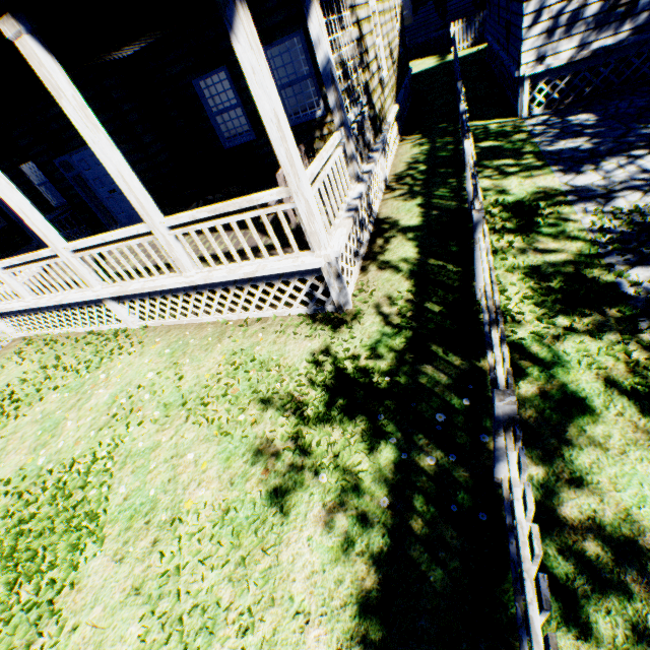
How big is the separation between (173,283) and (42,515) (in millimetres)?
3631

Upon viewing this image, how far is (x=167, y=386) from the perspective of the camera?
5383 mm

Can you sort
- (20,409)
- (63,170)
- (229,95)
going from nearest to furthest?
(20,409) < (63,170) < (229,95)

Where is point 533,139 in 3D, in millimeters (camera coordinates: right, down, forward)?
(4937, -4384, 7688)

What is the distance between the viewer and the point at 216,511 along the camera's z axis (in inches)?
138

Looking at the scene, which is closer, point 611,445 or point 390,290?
point 611,445

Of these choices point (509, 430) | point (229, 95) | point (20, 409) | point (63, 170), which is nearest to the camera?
point (509, 430)

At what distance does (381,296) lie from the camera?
17.3ft

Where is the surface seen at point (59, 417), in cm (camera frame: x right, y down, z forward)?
(-468, 164, 573)

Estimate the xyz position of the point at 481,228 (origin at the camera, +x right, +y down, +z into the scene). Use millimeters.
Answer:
(1826, -1128, 3781)

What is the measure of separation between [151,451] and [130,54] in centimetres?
930

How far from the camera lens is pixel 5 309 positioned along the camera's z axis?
7.89 meters

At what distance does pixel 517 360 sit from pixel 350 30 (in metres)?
7.21

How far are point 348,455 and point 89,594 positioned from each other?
2.98 meters

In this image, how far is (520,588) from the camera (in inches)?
83.7

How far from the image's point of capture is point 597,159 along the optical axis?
20.1ft

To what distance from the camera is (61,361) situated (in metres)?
7.23

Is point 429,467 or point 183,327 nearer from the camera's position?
point 429,467

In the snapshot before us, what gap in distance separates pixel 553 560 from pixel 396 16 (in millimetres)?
16391

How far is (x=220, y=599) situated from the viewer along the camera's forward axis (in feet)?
9.51

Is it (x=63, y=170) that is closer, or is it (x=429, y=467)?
(x=429, y=467)

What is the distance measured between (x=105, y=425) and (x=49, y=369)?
3347 mm

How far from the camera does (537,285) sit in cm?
436
